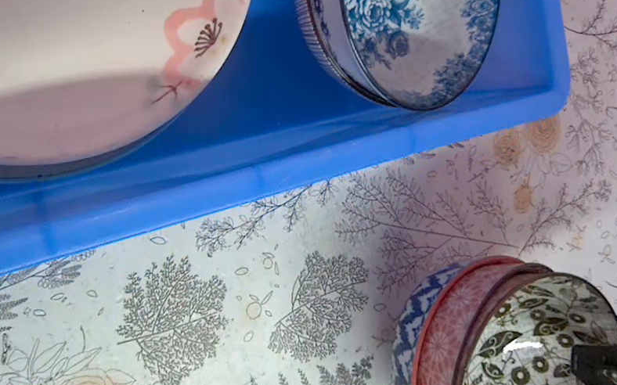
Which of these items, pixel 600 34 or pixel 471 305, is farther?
pixel 600 34

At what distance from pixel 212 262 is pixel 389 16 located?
0.536 feet

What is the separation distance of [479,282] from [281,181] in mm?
143

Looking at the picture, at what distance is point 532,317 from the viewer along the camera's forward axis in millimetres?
317

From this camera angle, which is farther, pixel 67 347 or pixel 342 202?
pixel 342 202

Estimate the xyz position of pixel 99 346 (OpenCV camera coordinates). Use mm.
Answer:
(-106, 71, 269)

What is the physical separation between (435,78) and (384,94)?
0.167 ft

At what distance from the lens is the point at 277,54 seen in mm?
295

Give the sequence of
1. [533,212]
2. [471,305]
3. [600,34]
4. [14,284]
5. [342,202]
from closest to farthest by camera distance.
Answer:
[14,284] → [471,305] → [342,202] → [533,212] → [600,34]

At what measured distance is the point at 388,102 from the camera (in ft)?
0.831

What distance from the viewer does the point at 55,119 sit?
0.695 ft

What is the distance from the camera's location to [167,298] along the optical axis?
0.930ft

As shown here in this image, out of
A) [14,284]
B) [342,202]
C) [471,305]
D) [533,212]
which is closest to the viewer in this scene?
[14,284]

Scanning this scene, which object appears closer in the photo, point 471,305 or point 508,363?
point 471,305

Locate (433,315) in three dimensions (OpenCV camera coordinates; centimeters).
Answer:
(6.5, 6.0, 29.7)

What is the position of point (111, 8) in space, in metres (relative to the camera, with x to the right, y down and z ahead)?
(-0.090, -0.078, 0.225)

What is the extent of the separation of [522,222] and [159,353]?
0.276 meters

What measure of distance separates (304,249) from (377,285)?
0.059 m

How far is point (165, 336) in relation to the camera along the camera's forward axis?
0.285 meters

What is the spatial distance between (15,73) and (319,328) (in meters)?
0.216

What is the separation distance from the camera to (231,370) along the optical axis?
1.002 ft

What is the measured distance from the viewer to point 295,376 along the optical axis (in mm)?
326

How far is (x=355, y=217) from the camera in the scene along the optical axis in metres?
0.338
